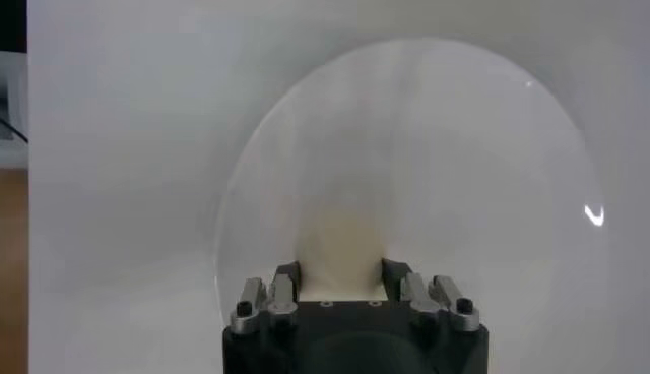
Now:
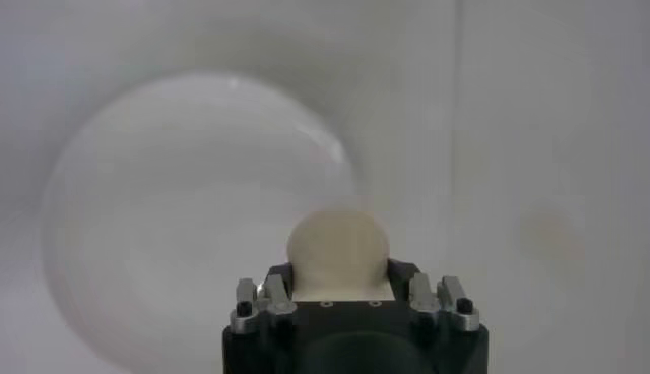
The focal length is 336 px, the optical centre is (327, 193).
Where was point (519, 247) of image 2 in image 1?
out of view
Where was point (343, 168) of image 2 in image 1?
[584, 166]
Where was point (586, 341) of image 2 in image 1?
out of view
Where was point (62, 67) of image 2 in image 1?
[235, 39]
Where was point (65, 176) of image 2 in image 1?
[244, 180]
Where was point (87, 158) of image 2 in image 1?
[269, 155]
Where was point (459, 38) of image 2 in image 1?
out of view
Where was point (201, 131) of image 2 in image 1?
[398, 118]
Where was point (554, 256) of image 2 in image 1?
out of view
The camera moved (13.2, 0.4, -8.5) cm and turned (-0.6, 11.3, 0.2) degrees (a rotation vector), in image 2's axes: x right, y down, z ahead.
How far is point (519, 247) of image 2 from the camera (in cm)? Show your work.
Same point in image 1: out of view, so can't triangulate
Depth by eye ≈ 54.4 cm
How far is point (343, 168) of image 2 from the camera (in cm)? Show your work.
Same point in image 1: (584, 166)
Lens distortion: small
Without the rotation = (584, 166) rotated by (0.6, -11.3, -0.2) degrees = (492, 165)
Shift in x = 492 − 343 = 149 px
Pixels from centre = 492 − 327 = 165 px
Depth = (focal length × move right − pixels from centre × move ahead) ÷ shift = (336 × 13.2 − 165 × (-8.5)) ÷ 149 = (4435.2 − (-1402.5)) ÷ 149 = 5837.7 ÷ 149 = 39.2 cm
